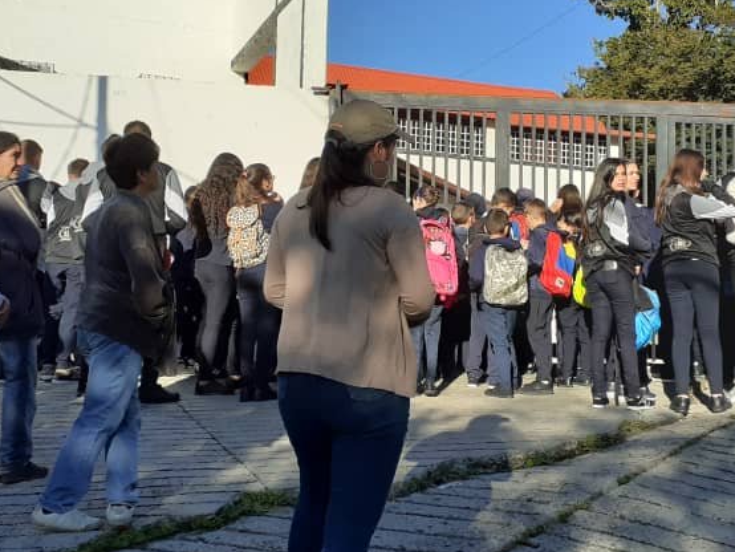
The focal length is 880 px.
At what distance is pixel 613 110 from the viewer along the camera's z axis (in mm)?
11319

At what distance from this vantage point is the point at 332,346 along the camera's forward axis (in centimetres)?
262

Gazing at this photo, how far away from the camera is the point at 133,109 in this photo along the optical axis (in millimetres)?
11795

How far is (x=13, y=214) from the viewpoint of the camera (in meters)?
5.07

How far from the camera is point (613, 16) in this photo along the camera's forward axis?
3055 cm

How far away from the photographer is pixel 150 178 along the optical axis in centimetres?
425

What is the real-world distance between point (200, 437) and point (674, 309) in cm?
358

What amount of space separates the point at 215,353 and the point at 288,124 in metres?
5.22

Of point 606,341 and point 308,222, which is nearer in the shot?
point 308,222

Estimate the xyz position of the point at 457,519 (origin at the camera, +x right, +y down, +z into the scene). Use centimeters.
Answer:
(42, 115, 417)

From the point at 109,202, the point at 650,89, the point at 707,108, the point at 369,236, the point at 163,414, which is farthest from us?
the point at 650,89

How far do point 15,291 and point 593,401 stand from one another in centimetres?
438

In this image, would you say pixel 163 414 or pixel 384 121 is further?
pixel 163 414

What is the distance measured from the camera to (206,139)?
11964 mm

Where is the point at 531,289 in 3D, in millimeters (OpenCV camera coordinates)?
(1424, 118, 7612)

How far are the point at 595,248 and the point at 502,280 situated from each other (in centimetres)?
84

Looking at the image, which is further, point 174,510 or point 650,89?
point 650,89

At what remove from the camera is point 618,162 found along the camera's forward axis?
22.2 feet

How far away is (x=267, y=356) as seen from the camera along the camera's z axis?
7.07m

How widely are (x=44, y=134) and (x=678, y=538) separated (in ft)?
32.6

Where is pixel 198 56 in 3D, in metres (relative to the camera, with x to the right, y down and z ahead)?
(-3.25, -4.23, 16.86)

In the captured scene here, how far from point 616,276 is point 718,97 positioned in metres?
25.2

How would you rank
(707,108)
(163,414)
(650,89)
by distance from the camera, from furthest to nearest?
(650,89) > (707,108) > (163,414)
